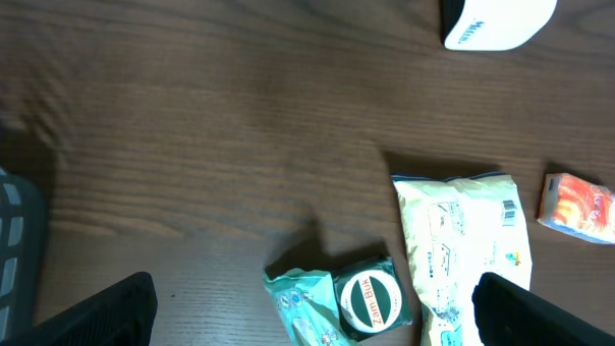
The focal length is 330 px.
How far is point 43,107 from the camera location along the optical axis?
306 mm

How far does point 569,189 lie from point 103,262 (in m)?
0.44

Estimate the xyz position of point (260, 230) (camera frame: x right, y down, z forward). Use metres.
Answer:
(-0.045, 0.054, 0.314)

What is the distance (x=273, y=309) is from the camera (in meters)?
0.31

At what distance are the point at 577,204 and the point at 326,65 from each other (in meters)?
0.28

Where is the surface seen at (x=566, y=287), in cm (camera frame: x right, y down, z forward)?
(27.0, 11.9, 33.6)

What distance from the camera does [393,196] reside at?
328mm

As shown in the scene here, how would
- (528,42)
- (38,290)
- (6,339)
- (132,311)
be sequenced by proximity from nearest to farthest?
1. (132,311)
2. (6,339)
3. (38,290)
4. (528,42)

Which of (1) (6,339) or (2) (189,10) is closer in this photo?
(1) (6,339)

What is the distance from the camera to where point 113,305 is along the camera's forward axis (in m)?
0.08

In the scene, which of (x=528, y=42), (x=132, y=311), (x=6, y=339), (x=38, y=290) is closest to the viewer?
(x=132, y=311)

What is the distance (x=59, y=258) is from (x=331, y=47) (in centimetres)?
32.3

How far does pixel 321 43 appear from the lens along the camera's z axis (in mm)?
335

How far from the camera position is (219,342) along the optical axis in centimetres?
30.2

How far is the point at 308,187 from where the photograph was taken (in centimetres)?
32.2

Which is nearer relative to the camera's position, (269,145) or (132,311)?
(132,311)

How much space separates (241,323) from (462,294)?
199mm

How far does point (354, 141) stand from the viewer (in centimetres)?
33.0

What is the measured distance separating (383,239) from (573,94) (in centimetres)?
26.8

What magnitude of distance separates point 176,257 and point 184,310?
0.05 m

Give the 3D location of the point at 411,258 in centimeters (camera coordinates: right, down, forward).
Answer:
(9.0, 7.4, 28.3)

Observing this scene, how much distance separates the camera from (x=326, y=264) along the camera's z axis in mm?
317

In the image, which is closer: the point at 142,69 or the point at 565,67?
the point at 142,69
